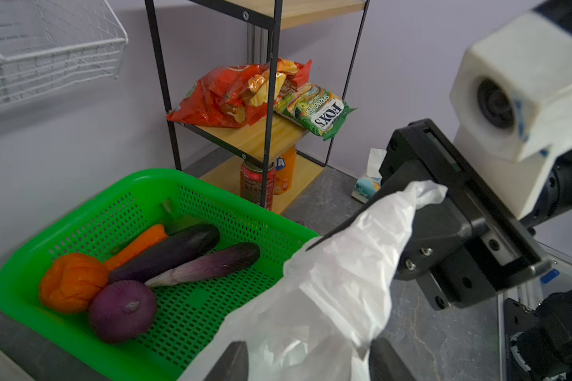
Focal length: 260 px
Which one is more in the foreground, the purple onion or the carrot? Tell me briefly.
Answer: The nearer one is the purple onion.
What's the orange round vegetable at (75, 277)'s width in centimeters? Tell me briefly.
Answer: The orange round vegetable at (75, 277): about 6.1 cm.
